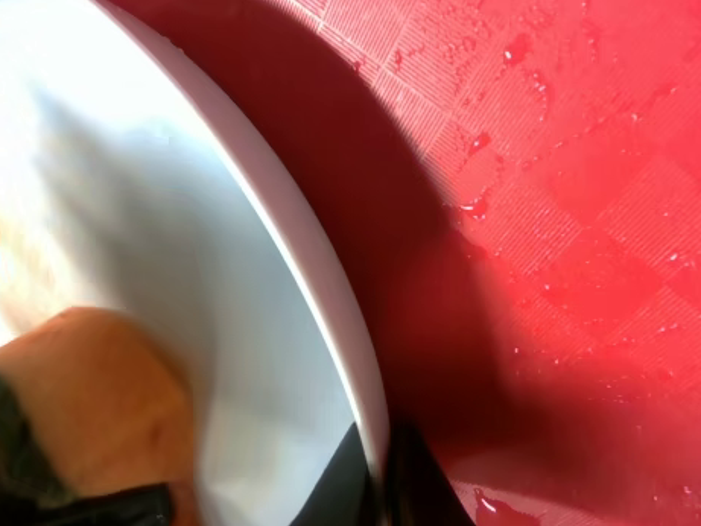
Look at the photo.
What's the z-distance of the surface at column 111, row 46 from the camera? Tell me briefly.
=> It's roughly 0.097 metres from the lens.
how far away is the surface at column 142, row 29 from the camera in this shot
Tell me briefly.
=> About 0.092 metres.
What depth would a depth sensor at the camera report for the surface at column 367, row 116? Tell me briefly.
=> It's 0.079 metres away.
Depth reading at the surface at column 583, row 382? Tell me briefly.
=> The surface at column 583, row 382 sits about 0.075 metres away.
